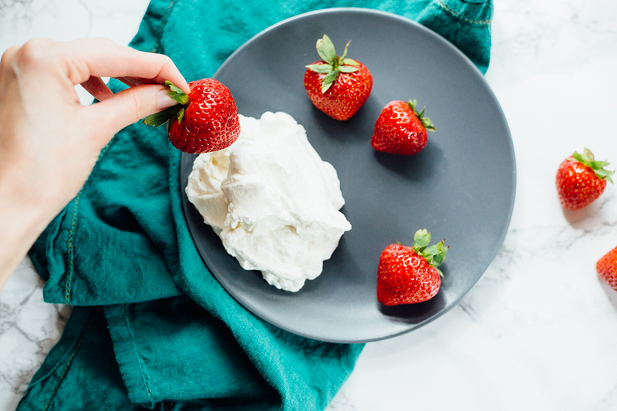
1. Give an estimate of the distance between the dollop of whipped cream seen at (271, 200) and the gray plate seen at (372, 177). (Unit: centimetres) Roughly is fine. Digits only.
8
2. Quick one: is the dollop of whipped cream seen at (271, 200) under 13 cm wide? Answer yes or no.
yes
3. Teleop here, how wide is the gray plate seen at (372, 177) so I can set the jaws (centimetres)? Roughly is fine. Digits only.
22
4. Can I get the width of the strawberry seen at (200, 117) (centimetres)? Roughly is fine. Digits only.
4
